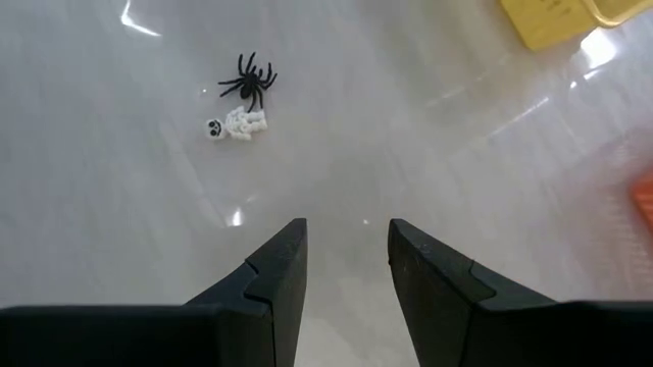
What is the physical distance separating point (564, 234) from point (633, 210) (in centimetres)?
5.0

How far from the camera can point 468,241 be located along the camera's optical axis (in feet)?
0.660

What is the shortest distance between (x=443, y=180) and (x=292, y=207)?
0.306ft

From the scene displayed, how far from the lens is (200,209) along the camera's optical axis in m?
0.190

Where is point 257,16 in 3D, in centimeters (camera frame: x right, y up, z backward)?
(-4.2, 10.2, -20.3)

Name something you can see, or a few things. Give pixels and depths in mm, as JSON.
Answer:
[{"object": "small white skeleton", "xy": [235, 124], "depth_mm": 187}]

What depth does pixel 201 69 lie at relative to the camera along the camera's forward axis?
19.7cm

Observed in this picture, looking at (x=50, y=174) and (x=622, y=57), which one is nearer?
(x=50, y=174)

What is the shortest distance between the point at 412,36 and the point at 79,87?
20.3 cm

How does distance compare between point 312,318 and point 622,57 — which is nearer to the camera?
point 312,318

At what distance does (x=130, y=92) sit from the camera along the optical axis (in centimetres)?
19.2

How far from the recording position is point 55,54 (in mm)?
191

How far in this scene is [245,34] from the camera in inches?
7.94

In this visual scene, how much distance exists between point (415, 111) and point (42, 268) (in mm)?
231

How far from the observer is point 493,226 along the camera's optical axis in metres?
0.203

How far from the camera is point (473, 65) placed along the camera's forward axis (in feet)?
0.697

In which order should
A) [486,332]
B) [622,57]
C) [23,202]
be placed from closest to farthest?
[486,332]
[23,202]
[622,57]

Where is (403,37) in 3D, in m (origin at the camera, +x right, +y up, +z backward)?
(0.050, 0.093, -0.210)
